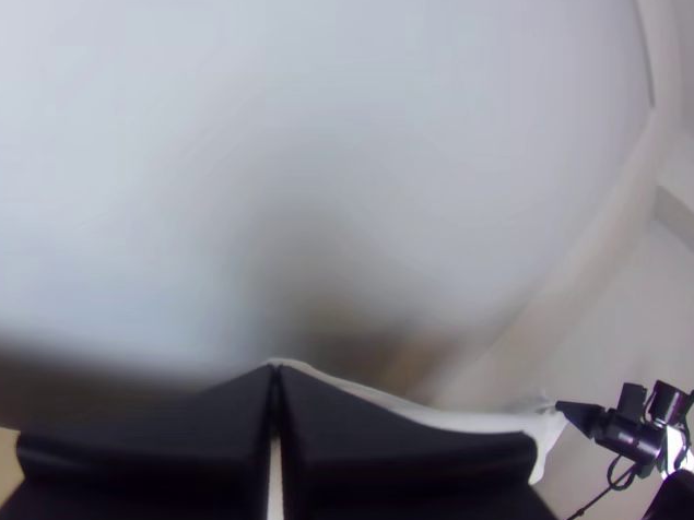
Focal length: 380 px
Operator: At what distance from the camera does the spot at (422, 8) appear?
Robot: about 0.387 meters
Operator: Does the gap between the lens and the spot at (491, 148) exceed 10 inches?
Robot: yes
